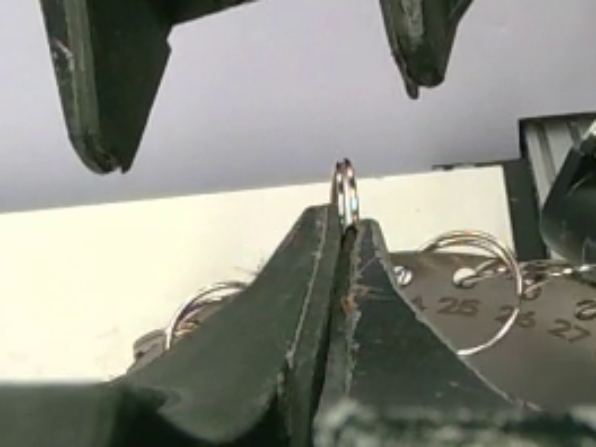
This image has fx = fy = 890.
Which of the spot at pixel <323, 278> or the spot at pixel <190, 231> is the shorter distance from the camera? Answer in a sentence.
Of the spot at pixel <323, 278> and the spot at pixel <190, 231>, the one in front from the camera's view is the spot at pixel <323, 278>.
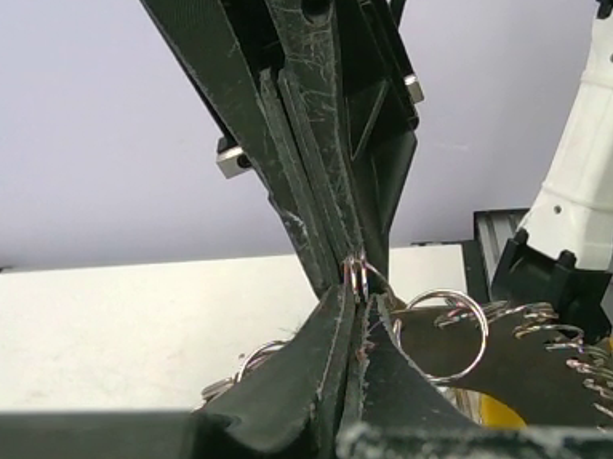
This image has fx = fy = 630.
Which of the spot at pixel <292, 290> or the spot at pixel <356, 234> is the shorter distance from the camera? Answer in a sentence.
Of the spot at pixel <292, 290> and the spot at pixel <356, 234>, the one in front from the camera's view is the spot at pixel <356, 234>.
